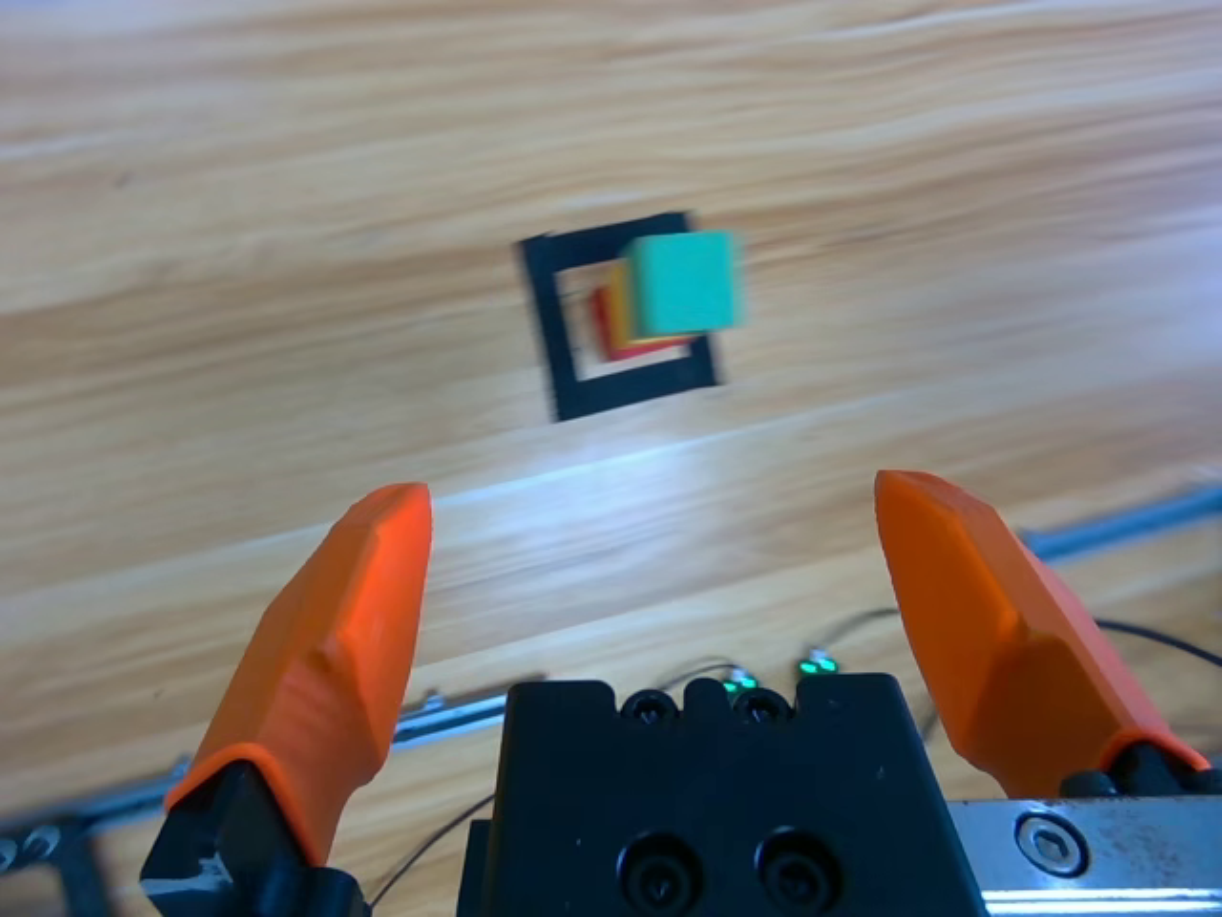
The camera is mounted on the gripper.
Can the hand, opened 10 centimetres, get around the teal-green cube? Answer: Yes.
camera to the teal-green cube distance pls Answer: Estimated at 34.1 centimetres.
